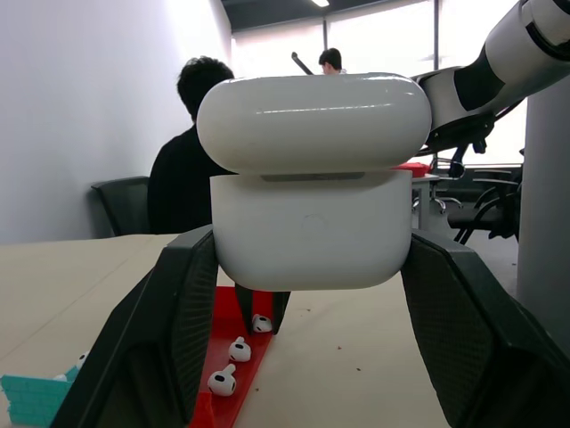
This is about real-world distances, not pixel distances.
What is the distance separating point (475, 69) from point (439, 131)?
0.198ft

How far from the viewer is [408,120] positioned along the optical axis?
7.3 centimetres

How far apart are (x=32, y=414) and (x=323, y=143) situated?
27.8 cm

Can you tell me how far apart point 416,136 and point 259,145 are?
0.110 feet

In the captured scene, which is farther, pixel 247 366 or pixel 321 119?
pixel 247 366

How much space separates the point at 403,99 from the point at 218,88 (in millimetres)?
40

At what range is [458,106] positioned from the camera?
32.1cm

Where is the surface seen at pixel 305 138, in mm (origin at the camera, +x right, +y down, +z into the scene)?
(4, -16, 74)

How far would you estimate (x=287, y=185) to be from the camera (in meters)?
0.084

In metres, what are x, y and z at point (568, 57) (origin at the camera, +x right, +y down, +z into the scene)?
(0.206, -0.115, 0.252)

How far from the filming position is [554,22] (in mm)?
240

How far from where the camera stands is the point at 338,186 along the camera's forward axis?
0.084m

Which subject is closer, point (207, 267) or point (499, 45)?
point (207, 267)

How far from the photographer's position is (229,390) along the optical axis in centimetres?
25.6

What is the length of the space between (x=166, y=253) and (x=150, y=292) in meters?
0.012

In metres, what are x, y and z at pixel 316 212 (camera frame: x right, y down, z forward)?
(0.008, -0.001, 0.084)

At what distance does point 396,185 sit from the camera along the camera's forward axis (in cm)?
8.4

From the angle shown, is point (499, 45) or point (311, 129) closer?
point (311, 129)

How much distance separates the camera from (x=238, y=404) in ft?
0.820

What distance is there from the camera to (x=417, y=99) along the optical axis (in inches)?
2.92
